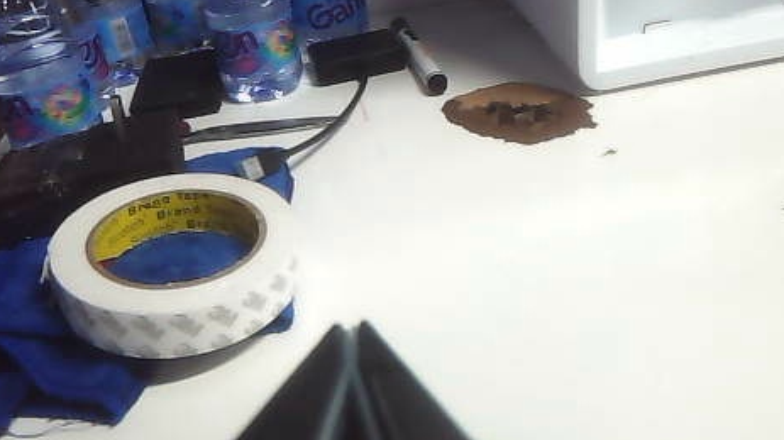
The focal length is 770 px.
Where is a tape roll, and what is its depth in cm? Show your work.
Position in the image: (188, 317)
Endpoints: (52, 286), (293, 246)
Size in pixels = √((293 − 52)² + (286 − 246)²) = 244 px
Actual size ≈ 11.1 cm
Depth = focal length × actual size / size in pixels = 770 × 11.1 / 244 = 35.0 cm
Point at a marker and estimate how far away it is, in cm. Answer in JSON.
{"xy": [425, 70], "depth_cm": 58.0}
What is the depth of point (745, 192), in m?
0.40
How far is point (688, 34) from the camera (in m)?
0.54
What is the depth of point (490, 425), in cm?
30.6
